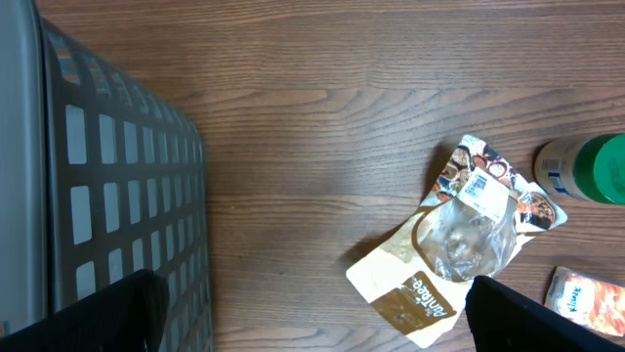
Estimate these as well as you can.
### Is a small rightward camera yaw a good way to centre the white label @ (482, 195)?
yes

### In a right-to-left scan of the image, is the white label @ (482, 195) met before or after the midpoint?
before

